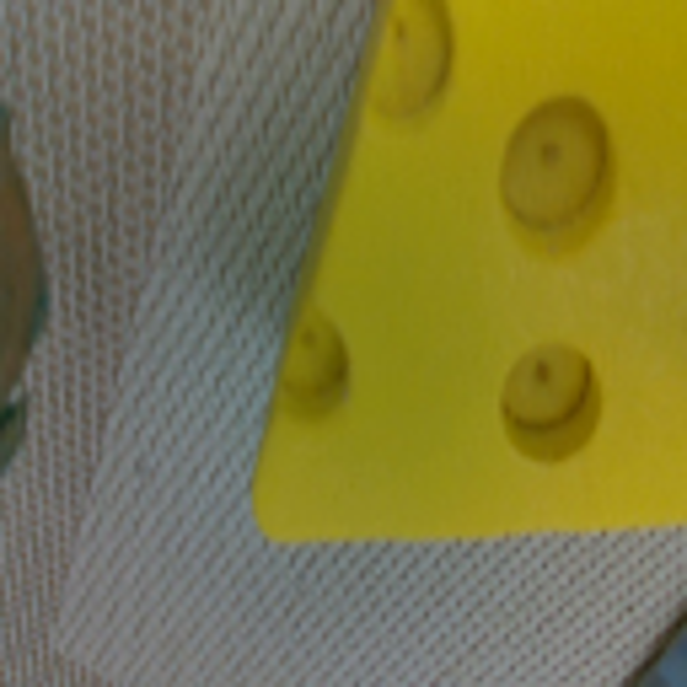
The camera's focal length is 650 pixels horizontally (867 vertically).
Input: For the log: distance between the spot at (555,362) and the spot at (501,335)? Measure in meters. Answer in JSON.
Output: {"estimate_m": 0.007}
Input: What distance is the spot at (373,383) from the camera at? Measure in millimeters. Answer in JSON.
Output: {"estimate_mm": 83}
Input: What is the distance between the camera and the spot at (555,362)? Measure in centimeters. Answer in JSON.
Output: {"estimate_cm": 8.1}
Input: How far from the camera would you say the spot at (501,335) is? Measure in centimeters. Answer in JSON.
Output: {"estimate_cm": 8.2}
